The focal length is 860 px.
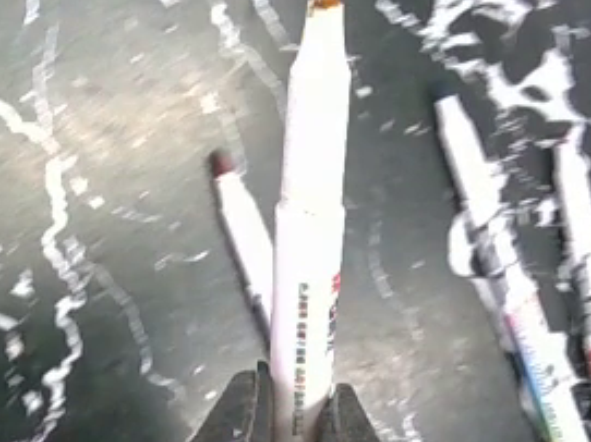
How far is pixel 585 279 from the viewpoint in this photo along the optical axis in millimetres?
256

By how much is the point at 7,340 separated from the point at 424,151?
0.125 metres

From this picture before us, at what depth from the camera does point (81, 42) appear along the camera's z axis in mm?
222

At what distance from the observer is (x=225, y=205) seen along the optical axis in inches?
8.91

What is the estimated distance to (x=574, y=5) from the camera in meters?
0.267

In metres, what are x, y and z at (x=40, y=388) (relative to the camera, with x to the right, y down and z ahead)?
(-0.064, 0.042, 0.214)

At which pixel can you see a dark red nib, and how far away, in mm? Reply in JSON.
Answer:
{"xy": [221, 164], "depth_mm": 229}

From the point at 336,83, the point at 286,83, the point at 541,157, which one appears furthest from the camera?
the point at 541,157

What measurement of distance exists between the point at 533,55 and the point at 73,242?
0.146 meters

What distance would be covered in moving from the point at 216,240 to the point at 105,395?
0.163 feet

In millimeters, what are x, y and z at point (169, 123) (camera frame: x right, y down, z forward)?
(-33, -25, 227)

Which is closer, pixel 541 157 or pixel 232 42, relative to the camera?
pixel 232 42

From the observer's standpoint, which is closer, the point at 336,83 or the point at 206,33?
the point at 336,83

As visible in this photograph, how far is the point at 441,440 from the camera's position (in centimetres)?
24.6

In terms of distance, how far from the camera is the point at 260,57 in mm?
236

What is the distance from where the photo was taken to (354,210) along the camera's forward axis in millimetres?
242

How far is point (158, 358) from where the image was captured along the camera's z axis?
223 mm

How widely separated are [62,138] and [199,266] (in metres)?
0.048
